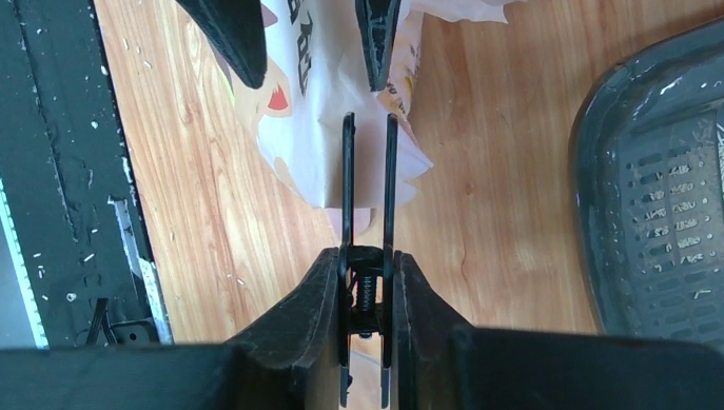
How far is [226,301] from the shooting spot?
0.37 m

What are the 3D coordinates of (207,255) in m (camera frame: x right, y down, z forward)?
(-0.127, 0.041, 0.369)

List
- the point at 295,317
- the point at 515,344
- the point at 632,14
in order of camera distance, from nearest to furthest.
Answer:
1. the point at 515,344
2. the point at 295,317
3. the point at 632,14

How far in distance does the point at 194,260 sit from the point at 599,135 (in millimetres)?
308

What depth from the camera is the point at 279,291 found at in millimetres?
364

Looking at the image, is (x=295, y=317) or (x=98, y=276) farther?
(x=98, y=276)

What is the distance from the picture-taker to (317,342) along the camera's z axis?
7.7 cm

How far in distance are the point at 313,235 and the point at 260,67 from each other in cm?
21.3

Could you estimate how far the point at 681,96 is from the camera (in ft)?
0.75

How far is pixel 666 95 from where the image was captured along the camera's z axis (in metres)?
0.23

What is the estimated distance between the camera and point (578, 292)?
0.33 meters

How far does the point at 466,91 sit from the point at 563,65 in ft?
0.22

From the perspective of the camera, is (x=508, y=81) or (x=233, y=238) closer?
(x=508, y=81)

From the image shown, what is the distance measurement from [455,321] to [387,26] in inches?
3.09

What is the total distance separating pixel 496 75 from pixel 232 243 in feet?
0.78

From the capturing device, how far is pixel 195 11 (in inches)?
4.78

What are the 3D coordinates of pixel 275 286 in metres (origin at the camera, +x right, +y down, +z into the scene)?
(-0.070, 0.065, 0.364)

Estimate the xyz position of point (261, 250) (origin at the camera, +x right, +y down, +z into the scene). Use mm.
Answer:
(-80, 36, 361)

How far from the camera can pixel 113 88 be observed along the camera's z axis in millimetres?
364

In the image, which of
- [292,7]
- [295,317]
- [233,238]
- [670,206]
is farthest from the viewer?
[233,238]

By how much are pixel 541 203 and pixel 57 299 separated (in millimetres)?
407

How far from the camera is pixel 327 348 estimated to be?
83 millimetres
